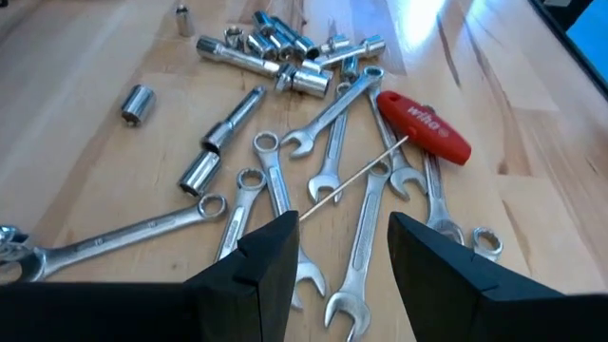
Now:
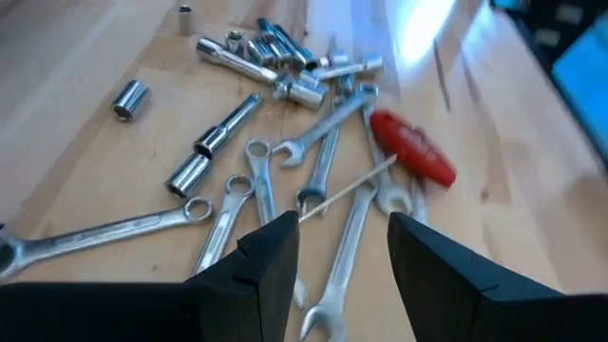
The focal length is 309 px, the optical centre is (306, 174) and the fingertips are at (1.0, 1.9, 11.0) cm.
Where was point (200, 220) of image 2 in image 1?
[215, 217]
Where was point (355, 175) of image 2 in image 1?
[367, 159]
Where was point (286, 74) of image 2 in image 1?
[288, 65]
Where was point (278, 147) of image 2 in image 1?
[287, 138]
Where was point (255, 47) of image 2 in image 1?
[254, 41]
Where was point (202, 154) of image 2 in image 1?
[211, 151]
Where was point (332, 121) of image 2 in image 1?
[339, 107]
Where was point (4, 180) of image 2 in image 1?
[24, 193]
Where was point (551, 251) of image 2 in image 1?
[579, 219]
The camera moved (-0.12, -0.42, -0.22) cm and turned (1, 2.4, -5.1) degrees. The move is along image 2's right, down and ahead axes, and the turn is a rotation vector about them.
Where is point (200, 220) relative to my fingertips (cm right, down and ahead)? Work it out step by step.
Match in image 1: (215, 217)
Lens distortion: small
Corrected for the turn = (215, 217) rotated by (-1, -2.4, 5.1) degrees = (197, 214)
Shift in y = 214 - 220 = -6 px, too small to triangulate
Estimated depth ≈ 17.6 cm
Right of the camera = (x - centre x) × depth / focal length = (200 - 306) × 17.6 / 309 = -6.0 cm
Down from the camera = (y - centre y) × depth / focal length = (220 - 174) × 17.6 / 309 = 2.6 cm
Offset = (right, down, depth) - fingertips = (-6.0, 2.6, 17.6) - (1.0, 1.9, 11.0) = (-7.0, 0.7, 6.6) cm
Would the fingertips close on that exact spot? no
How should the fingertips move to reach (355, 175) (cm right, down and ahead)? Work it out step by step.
Match in image 1: (367, 159)
Lens distortion: small
Corrected for the turn = (367, 159) rotated by (-1, -2.4, 5.1) degrees = (354, 169)
Shift in y = 169 - 175 = -6 px, too small to triangulate
Estimated depth ≈ 21.8 cm
Right of the camera = (x - centre x) × depth / focal length = (355 - 306) × 21.8 / 309 = 3.5 cm
Down from the camera = (y - centre y) × depth / focal length = (175 - 174) × 21.8 / 309 = 0.1 cm
Offset = (right, down, depth) - fingertips = (3.5, 0.1, 21.8) - (1.0, 1.9, 11.0) = (2.5, -1.8, 10.8) cm
Would the fingertips close on that exact spot? no
